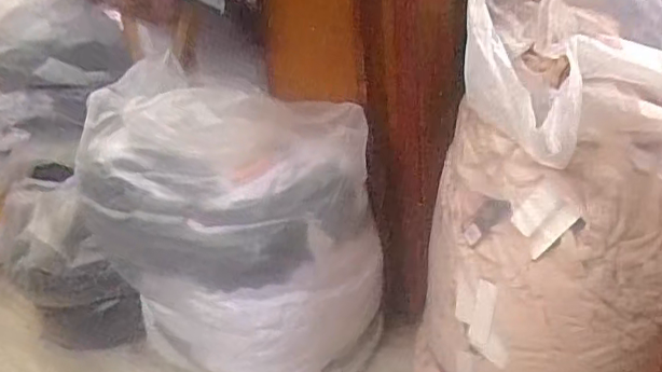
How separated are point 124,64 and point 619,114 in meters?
1.408

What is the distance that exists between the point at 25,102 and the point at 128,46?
0.986 feet

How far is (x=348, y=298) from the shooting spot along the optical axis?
1.301m

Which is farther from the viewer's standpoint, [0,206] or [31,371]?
[0,206]

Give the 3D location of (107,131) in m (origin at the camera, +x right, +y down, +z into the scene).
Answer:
(-0.431, -0.107, 1.284)

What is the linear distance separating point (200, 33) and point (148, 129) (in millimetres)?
382

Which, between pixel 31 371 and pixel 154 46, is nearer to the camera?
pixel 31 371

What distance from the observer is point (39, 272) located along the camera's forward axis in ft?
4.880

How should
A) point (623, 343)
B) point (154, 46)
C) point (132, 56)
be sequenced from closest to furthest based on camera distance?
point (623, 343)
point (154, 46)
point (132, 56)

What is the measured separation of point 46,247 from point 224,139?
0.520 meters

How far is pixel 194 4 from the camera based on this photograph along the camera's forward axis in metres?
1.334

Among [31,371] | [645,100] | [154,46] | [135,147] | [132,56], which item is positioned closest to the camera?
[645,100]

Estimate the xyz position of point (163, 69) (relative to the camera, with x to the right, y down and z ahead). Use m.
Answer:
(-0.353, -0.248, 1.391)

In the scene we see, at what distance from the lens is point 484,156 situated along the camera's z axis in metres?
1.099

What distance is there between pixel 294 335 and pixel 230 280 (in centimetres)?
17.1

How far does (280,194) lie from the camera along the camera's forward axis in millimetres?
1210

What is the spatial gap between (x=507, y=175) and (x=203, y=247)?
0.589 metres

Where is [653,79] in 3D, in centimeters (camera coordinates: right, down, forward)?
(48.3, -16.0, 90.9)

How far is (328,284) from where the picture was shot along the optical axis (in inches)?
49.72

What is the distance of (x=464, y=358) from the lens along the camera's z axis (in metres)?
1.197

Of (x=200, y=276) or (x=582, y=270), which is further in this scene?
(x=200, y=276)

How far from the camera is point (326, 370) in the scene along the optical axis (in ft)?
4.361

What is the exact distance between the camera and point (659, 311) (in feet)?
3.145
